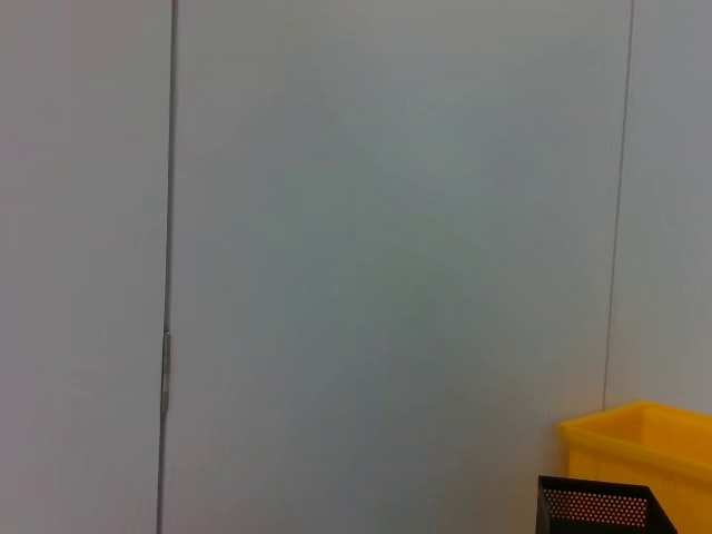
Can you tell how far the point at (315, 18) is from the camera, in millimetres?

411

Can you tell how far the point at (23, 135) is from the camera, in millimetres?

329

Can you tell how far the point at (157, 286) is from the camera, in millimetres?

371

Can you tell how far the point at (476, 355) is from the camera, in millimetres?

510

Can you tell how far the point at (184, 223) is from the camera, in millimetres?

375

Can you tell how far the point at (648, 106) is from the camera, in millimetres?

612

